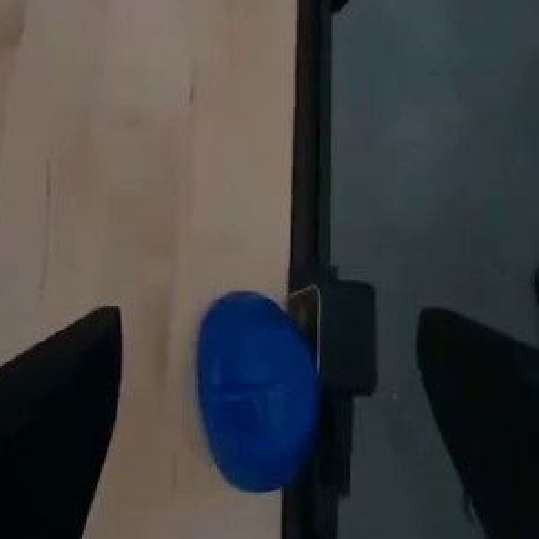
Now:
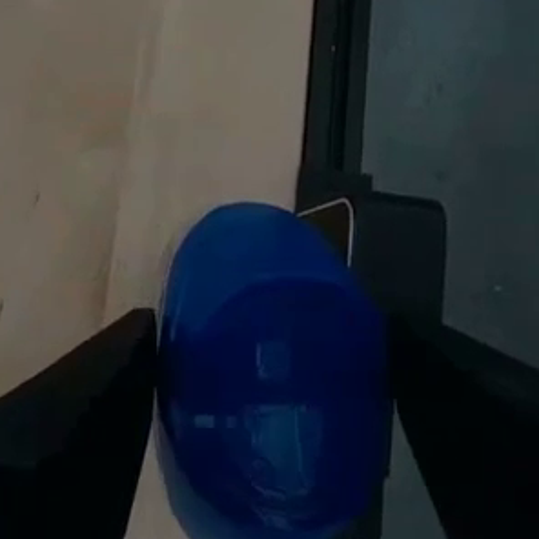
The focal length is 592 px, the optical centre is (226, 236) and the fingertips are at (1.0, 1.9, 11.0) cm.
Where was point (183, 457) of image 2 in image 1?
[210, 426]
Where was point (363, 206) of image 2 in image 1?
[325, 289]
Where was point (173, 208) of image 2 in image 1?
[204, 293]
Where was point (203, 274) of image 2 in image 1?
[215, 337]
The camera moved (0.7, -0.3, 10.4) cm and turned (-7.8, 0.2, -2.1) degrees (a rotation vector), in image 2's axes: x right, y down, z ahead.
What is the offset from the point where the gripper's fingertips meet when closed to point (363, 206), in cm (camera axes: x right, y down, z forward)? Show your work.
Same point in image 1: (325, 289)
Lens distortion: small
Corrected for the turn = (325, 289) rotated by (7.8, -0.2, 2.1) degrees = (322, 212)
Parallax in x = 322 - 363 = -41 px
Pixels from centre = 322 - 226 = 96 px
Depth = (focal length × move right - pixels from centre × move ahead) / parallax = (592 × 0.7 - 96 × 10.4) / (-41) = (414.4 - 998.4) / (-41) = -584 / (-41) = 14.2 cm
Right of the camera = (x - centre x) × depth / focal length = (363 - 226) × 14.2 / 592 = 3.3 cm
Down from the camera = (y - centre y) × depth / focal length = (206 - 236) × 14.2 / 592 = -0.7 cm
Offset = (right, down, depth) - fingertips = (3.3, -0.7, 14.2) - (1.0, 1.9, 11.0) = (2.3, -2.6, 3.2) cm
Between the fingers? no
